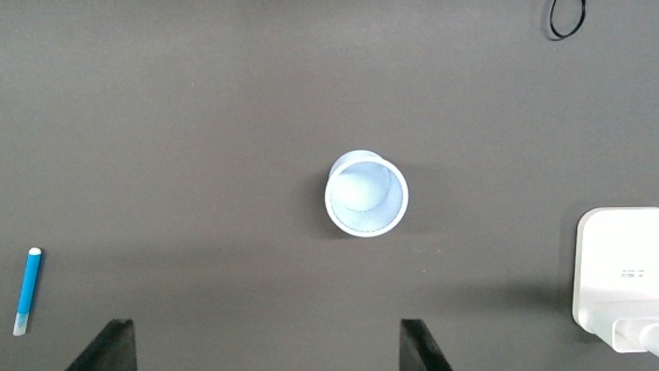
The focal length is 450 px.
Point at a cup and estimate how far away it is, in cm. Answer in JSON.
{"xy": [367, 194], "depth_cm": 58.5}
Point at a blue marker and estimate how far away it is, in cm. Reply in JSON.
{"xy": [34, 255], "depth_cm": 62.4}
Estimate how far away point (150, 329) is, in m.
0.64
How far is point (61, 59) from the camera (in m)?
0.59
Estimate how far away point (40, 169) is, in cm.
61.3
